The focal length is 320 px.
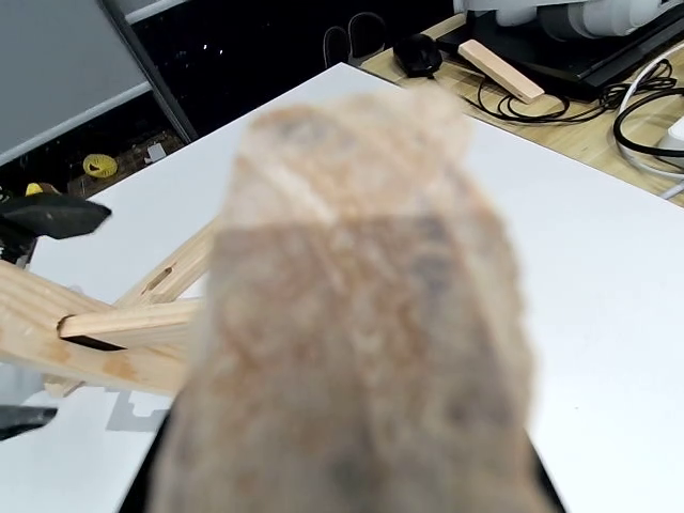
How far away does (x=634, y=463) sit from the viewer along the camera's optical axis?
177mm

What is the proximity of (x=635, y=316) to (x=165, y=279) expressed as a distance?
0.395 meters

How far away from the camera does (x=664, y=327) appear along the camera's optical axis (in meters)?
0.208

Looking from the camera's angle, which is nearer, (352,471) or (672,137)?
(352,471)

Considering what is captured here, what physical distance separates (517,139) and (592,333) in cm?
21.3

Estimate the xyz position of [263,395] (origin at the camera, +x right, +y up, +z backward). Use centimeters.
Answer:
(-2.6, -4.0, -10.7)

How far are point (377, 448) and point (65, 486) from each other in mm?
296

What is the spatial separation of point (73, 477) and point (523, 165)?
46.8 cm

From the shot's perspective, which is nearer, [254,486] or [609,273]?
[254,486]

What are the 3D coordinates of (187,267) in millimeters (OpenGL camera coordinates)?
(-159, 8, -335)

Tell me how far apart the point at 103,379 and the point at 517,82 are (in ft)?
1.593

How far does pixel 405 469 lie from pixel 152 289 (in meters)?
0.327

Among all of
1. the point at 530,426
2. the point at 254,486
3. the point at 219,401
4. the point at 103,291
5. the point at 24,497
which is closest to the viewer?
the point at 254,486

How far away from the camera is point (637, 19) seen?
12.98 inches

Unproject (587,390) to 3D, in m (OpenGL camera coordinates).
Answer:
(0.152, -0.071, -0.201)

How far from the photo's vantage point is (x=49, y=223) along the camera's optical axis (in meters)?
0.170

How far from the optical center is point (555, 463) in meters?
0.186

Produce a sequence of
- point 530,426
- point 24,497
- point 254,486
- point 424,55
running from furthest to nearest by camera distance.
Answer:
point 424,55 → point 24,497 → point 530,426 → point 254,486

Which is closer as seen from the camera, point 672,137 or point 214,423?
point 214,423

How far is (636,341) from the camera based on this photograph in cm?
20.8

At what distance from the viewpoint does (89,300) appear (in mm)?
163

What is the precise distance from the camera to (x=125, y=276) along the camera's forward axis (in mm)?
354

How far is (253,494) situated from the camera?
0.247 feet
